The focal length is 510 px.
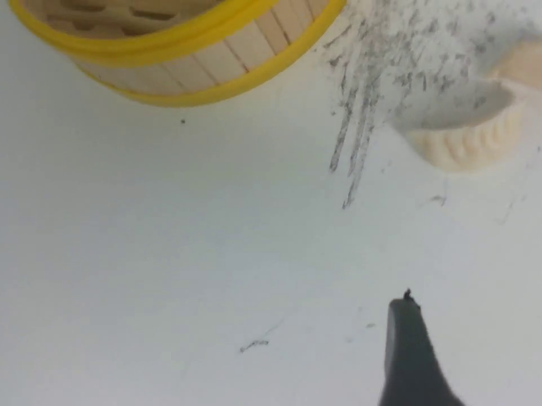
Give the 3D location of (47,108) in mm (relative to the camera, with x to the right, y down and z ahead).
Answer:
(-156, -66, 368)

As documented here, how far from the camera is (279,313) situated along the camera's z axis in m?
0.28

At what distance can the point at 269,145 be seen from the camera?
0.30 meters

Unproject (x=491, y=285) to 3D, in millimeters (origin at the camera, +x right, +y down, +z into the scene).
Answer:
(107, 40, 245)

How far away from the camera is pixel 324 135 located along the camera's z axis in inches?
11.53

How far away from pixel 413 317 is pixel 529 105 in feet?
0.67

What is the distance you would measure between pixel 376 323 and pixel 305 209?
0.07m

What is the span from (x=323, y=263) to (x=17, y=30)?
0.981 ft

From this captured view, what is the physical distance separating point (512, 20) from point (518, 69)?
37 millimetres

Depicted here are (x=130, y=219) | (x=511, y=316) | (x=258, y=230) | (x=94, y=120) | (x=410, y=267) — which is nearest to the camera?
(x=511, y=316)

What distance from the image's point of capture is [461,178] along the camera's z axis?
0.858 ft

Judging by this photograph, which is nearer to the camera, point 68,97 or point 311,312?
point 311,312

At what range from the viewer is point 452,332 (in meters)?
0.25

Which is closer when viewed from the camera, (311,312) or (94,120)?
(311,312)

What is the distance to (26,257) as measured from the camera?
0.34 metres

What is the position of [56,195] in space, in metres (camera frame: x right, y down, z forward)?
(-0.142, -0.005, 0.347)

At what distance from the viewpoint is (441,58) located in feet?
0.92

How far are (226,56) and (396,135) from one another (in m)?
0.10

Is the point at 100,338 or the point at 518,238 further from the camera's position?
the point at 100,338

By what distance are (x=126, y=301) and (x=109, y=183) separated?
7.8 centimetres

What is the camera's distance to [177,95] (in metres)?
0.31

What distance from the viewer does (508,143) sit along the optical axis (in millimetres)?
245

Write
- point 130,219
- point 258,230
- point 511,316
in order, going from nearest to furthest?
point 511,316, point 258,230, point 130,219
